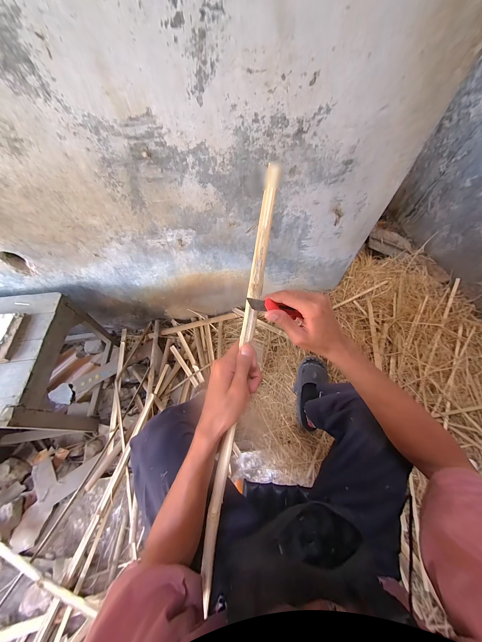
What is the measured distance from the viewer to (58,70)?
0.35m

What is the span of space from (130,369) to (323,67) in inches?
46.42

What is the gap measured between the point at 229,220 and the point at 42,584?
1253 mm

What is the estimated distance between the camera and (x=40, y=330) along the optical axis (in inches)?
25.64

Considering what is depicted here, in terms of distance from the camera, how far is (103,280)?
2.588 feet

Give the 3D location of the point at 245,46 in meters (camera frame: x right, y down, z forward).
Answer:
(0.008, -0.482, 0.361)

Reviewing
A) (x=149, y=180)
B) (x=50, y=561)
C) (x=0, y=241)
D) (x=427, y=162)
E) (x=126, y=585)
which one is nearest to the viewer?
(x=126, y=585)

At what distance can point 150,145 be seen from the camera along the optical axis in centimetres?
45.7

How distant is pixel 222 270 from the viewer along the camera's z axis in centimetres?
85.2

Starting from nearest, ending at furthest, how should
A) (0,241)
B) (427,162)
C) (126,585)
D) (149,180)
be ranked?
1. (126,585)
2. (149,180)
3. (0,241)
4. (427,162)

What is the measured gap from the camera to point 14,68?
0.34 m

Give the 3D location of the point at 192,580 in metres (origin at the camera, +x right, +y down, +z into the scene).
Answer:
(-0.075, 0.406, 0.321)

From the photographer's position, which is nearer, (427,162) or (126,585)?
(126,585)

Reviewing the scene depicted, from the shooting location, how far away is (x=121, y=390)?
92.4 centimetres

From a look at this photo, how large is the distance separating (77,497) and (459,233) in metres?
2.08

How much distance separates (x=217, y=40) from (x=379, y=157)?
465 mm

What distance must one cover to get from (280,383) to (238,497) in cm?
51.2

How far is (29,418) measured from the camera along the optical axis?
1.915 ft

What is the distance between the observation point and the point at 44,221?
1.840ft

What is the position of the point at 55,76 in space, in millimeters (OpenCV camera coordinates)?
(-320, -424, 355)

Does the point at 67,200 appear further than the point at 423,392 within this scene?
No

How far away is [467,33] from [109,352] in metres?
1.41

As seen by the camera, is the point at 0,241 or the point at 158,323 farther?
the point at 158,323
